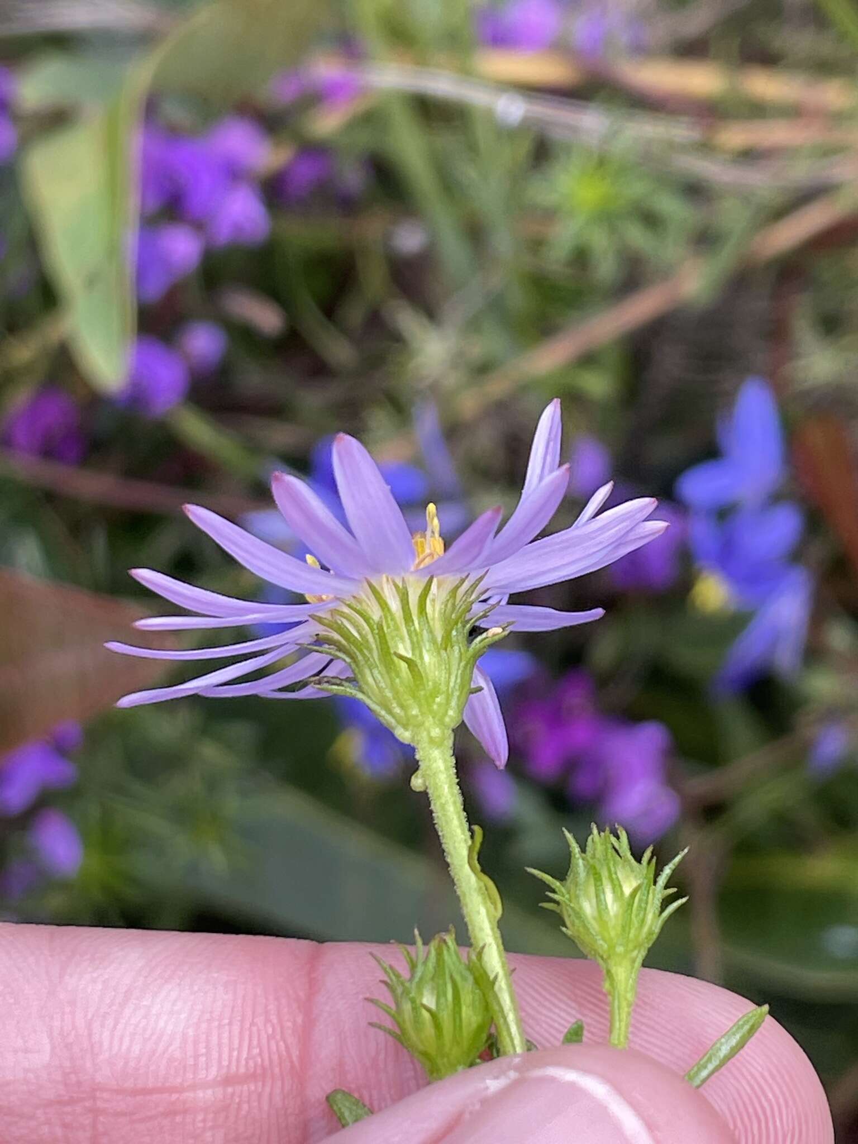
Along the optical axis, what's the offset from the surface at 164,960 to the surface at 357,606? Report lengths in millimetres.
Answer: -41
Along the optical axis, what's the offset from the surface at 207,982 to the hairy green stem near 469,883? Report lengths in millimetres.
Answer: -46
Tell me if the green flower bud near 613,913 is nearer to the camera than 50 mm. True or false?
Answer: False
